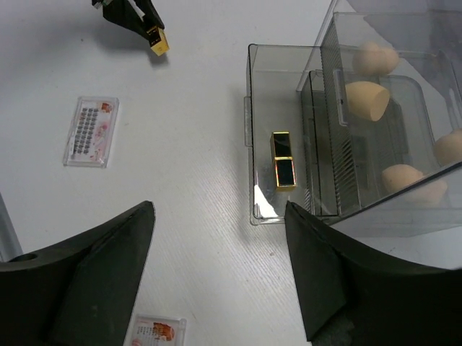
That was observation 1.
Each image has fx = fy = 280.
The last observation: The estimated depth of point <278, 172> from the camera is 35 cm.
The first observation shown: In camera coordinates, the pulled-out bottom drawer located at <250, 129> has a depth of 37 cm.
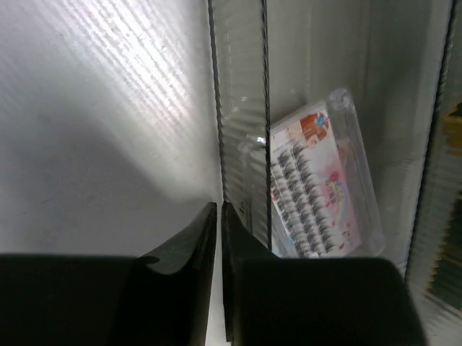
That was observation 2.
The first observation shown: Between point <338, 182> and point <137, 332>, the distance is 29 cm.
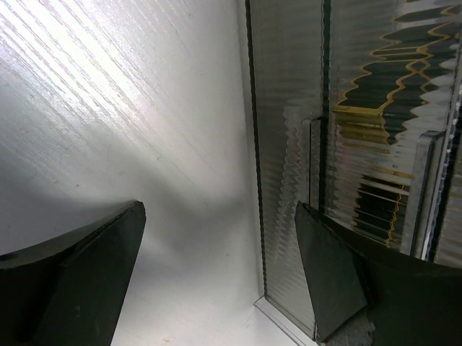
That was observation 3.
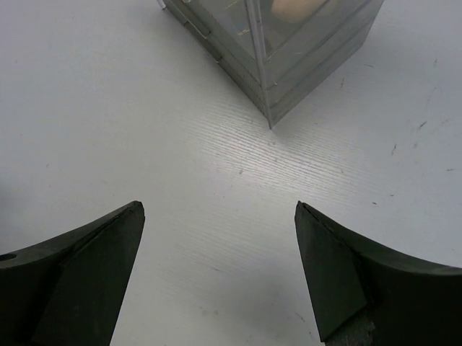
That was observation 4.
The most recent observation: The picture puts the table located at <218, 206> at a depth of 37 cm.
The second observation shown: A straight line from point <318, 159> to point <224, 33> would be 8 cm long.
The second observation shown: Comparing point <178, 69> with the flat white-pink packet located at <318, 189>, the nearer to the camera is point <178, 69>.
